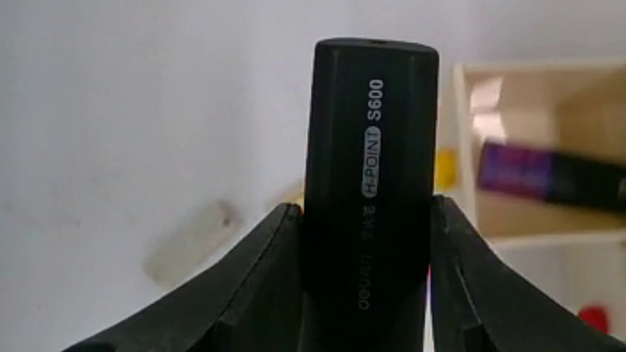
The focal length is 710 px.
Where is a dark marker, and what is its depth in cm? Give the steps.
Location: (585, 185)
Edges: (580, 207), (589, 156)
Size in the image = √((589 − 580)² + (207 − 156)²) = 52 px
True size ≈ 2.5 cm
Distance from the camera = focal length × true size ÷ size in the image = 710 × 2.5 ÷ 52 = 34.1 cm
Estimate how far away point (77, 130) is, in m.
0.417
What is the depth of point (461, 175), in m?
0.280
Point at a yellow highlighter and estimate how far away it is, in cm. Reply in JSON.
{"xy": [372, 139], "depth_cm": 13.2}
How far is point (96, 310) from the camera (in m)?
0.392
